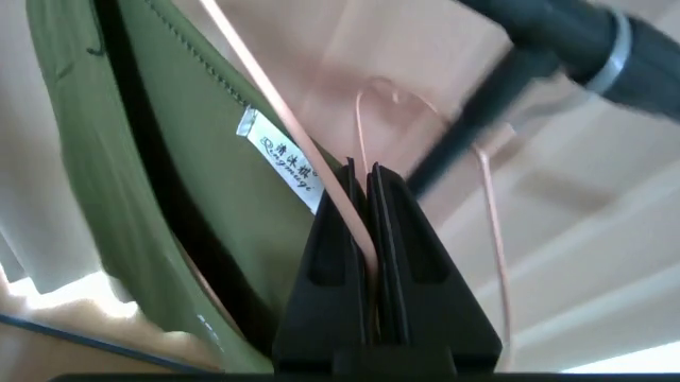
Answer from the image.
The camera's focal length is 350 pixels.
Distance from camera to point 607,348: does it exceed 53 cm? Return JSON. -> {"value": true}
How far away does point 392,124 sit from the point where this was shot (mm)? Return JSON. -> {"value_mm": 463}
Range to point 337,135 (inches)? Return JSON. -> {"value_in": 19.3}
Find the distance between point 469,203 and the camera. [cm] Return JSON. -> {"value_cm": 59.3}
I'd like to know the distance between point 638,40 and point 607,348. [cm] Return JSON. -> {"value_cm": 92.7}
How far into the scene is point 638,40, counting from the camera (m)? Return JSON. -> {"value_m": 0.135}
